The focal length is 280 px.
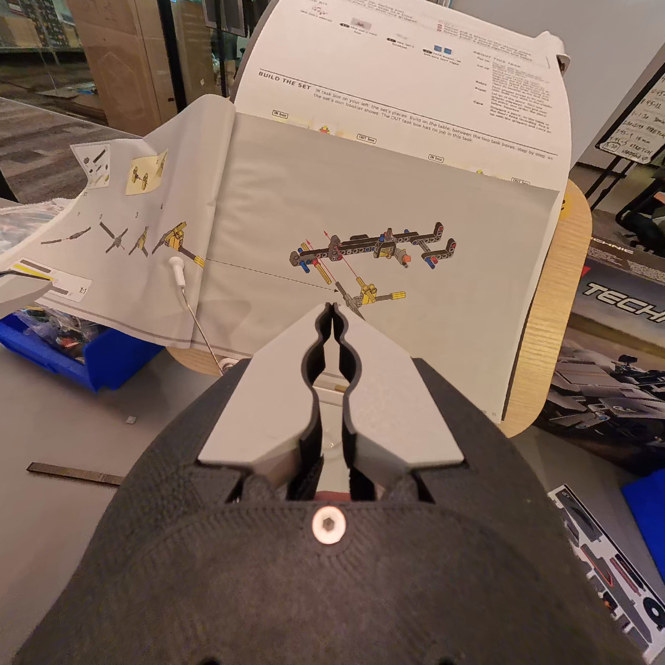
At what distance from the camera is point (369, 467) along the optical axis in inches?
2.83

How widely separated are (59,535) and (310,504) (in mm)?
372

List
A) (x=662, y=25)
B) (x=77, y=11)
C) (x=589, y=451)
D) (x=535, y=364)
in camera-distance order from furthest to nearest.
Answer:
(x=662, y=25) > (x=77, y=11) > (x=589, y=451) > (x=535, y=364)

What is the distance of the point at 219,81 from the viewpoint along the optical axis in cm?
319.0

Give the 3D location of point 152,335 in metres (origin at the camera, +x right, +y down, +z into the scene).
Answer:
(-0.141, 0.002, 0.219)

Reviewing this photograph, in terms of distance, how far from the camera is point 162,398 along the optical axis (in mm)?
372

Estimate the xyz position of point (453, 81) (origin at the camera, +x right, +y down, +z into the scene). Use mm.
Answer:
(108, -224, 249)

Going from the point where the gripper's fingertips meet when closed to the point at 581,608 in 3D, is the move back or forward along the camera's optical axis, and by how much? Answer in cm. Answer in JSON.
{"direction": "back", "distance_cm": 10.9}

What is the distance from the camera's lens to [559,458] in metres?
0.42

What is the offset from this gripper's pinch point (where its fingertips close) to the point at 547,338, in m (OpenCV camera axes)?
(0.180, 0.020, 0.082)

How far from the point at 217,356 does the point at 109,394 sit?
24.3 cm

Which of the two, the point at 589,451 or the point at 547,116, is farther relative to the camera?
the point at 589,451

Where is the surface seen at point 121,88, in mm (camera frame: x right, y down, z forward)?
(-1817, -2101, 2406)

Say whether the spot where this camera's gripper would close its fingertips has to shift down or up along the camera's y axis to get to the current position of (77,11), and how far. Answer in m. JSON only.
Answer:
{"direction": "up", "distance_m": 2.415}

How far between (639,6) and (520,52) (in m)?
4.55

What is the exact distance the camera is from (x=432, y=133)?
0.23m

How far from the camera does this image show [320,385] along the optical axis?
0.22 meters

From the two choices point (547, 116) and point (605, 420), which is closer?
point (547, 116)

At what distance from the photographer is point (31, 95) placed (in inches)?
108.90

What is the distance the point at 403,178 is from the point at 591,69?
4.67 meters

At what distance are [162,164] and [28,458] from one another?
0.34m

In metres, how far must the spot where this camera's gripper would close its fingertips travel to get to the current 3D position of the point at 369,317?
0.08

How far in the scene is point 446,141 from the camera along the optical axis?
0.23m

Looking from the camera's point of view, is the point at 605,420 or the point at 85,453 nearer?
the point at 85,453

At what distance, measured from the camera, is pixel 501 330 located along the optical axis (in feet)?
0.75

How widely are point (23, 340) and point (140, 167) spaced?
0.850 ft

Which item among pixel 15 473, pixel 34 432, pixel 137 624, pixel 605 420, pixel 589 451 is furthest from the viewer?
pixel 589 451
